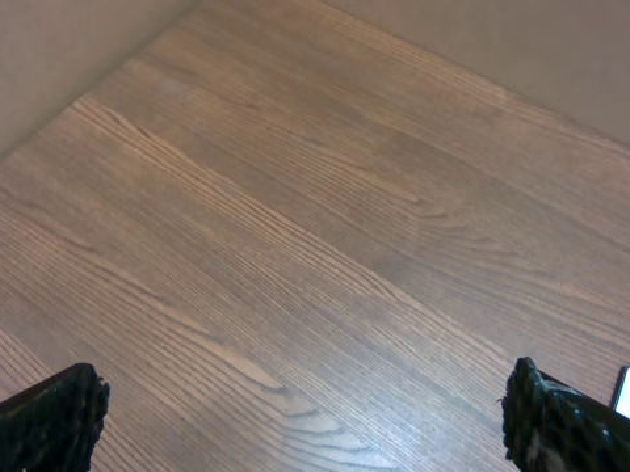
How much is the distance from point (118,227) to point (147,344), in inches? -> Approximately 5.9 inches
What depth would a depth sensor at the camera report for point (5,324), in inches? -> Approximately 17.6 inches
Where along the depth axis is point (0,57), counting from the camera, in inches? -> Approximately 18.9 inches
